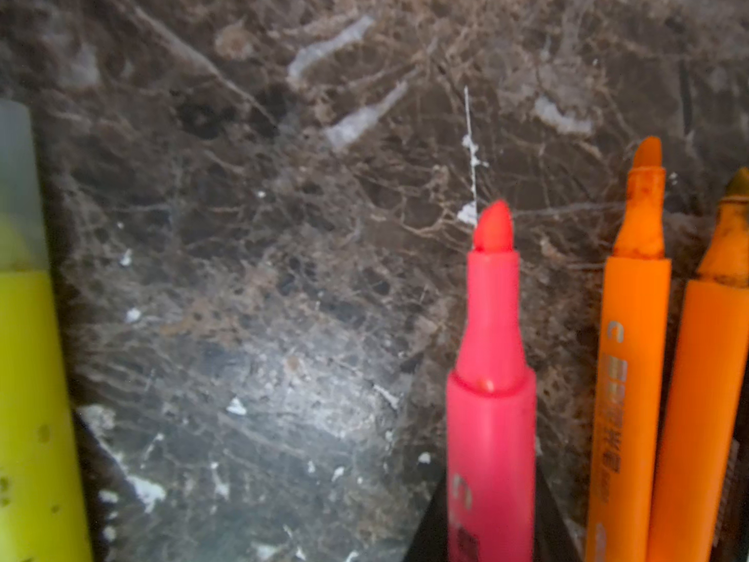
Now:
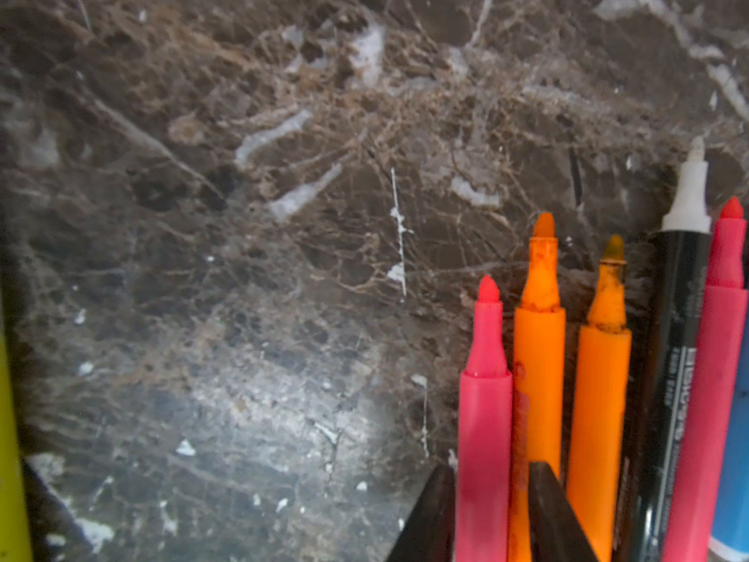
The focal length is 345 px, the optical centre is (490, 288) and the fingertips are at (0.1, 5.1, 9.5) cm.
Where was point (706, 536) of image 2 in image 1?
out of view
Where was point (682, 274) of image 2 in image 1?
out of view
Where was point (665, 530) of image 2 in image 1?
out of view
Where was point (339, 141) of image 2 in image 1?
[404, 54]
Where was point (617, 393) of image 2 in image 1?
[736, 360]
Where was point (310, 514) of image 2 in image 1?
[368, 485]
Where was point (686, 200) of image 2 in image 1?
out of view
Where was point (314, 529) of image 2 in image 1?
[372, 502]
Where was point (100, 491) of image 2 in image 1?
[151, 448]
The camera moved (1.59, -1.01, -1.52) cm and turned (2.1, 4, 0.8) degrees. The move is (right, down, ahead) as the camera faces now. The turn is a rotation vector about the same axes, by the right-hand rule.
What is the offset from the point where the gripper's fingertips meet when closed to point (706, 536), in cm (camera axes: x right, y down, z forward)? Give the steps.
Same point in image 1: out of view, so can't triangulate
Estimated depth ≈ 10.9 cm
Right of the camera ≈ 6.9 cm
Down from the camera ≈ 7.3 cm
Offset = (right, down, depth) - fingertips = (6.9, 7.3, 10.9) - (0.1, 5.1, 9.5) = (6.8, 2.2, 1.4) cm
Between the fingers? no
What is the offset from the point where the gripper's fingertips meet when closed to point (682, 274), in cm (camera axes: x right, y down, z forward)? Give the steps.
Same point in image 1: out of view, so can't triangulate
Estimated depth ≈ 10.0 cm
Right of the camera = (x - centre x) * depth / focal length = (682 - 490) * 10.0 / 345 = 5.6 cm
Down from the camera = (y - centre y) * depth / focal length = (274 - 288) * 10.0 / 345 = -0.4 cm
Offset = (right, down, depth) - fingertips = (5.6, -0.4, 10.0) - (0.1, 5.1, 9.5) = (5.5, -5.5, 0.5) cm
Between the fingers? no
